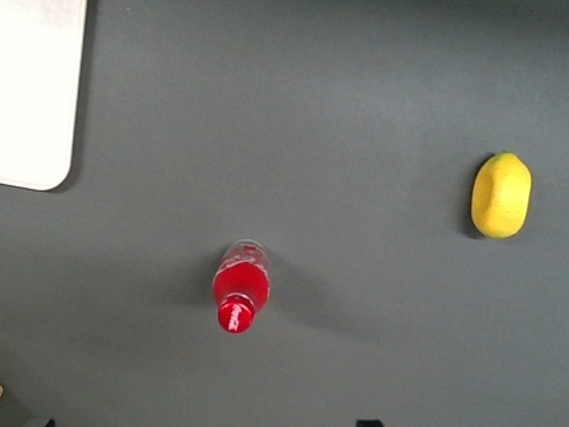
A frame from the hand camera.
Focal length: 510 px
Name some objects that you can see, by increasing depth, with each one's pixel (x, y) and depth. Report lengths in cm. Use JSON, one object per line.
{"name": "red soda bottle", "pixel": [240, 282], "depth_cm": 43.4}
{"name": "yellow lemon", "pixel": [502, 187], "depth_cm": 49.2}

